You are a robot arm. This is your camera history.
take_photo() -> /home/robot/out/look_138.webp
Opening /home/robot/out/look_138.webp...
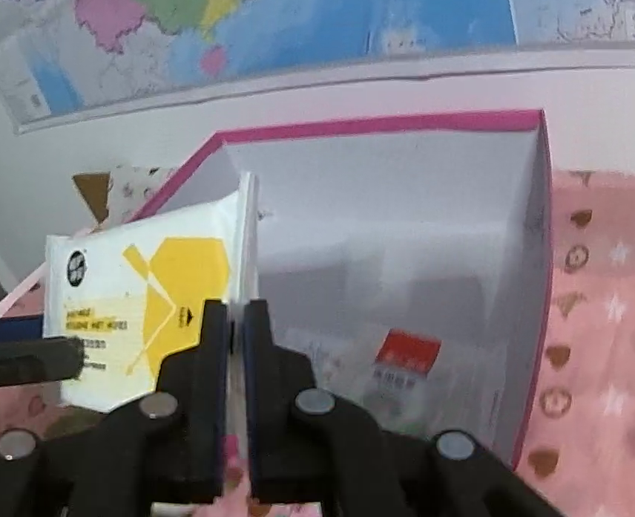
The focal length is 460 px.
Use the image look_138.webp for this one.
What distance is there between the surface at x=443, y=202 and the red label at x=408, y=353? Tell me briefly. It comes to 142 millimeters.
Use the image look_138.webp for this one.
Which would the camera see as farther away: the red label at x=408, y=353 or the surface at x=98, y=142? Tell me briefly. My answer is the surface at x=98, y=142.
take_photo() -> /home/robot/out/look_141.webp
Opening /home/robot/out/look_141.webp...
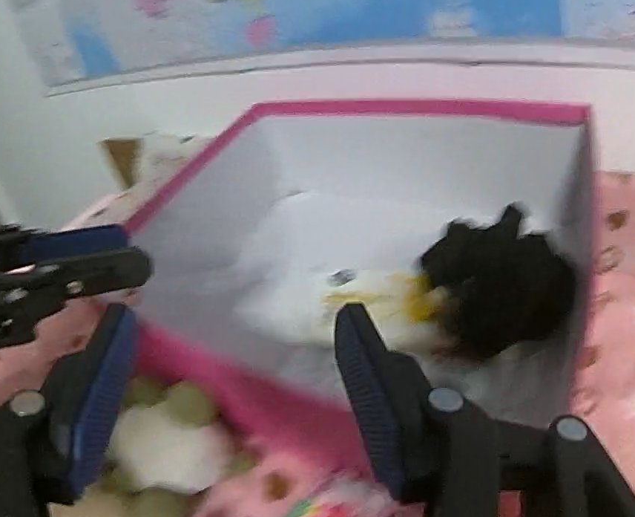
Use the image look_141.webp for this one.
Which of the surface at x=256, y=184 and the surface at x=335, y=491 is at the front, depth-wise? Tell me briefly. The surface at x=335, y=491 is closer.
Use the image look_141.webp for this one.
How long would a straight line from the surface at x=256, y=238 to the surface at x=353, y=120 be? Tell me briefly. Straight line: 144 millimeters.
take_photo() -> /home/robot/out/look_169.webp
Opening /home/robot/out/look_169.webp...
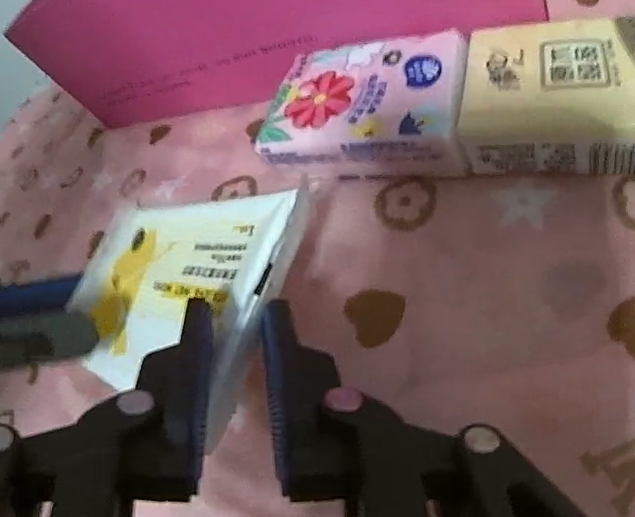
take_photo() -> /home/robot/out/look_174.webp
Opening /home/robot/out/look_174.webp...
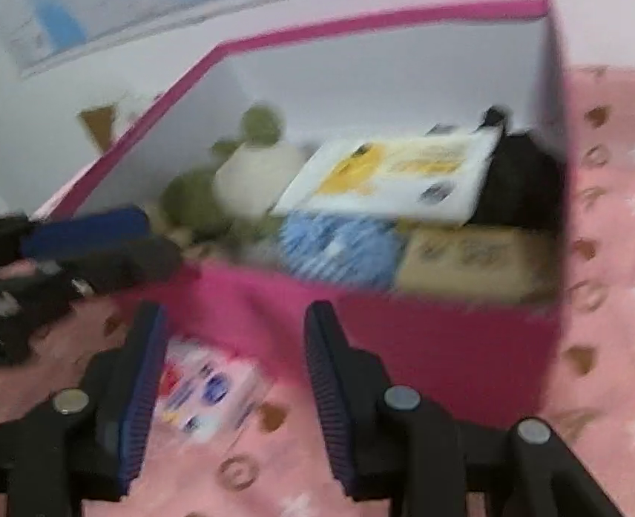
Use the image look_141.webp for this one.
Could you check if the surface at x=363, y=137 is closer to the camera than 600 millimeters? Yes
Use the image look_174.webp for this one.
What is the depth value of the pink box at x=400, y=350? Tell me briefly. Estimated at 166 millimeters.
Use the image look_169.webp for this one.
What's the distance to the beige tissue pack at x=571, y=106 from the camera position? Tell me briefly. 109 millimeters from the camera.
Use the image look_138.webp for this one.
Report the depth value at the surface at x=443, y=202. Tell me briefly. Close to 367 millimeters.
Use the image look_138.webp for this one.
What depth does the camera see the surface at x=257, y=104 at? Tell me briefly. The camera is 418 millimeters from the surface at x=257, y=104.
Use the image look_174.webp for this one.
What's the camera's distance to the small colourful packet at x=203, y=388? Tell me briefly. Maybe 237 millimeters.
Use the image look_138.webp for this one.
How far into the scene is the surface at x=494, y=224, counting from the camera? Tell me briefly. 361 millimeters from the camera.
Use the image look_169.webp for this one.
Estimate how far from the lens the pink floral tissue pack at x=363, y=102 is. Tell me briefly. It's about 146 millimeters away.
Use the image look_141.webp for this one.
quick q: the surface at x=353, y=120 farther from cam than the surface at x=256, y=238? No
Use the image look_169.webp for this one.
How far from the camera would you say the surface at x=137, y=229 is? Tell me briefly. The depth is 178 millimeters.
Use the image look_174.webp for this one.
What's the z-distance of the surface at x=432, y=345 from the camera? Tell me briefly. Maybe 153 millimeters.
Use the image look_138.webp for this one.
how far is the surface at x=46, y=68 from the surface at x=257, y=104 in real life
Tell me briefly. About 357 millimeters, straight-line.
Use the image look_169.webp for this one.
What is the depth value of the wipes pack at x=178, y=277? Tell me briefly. Roughly 152 millimeters.
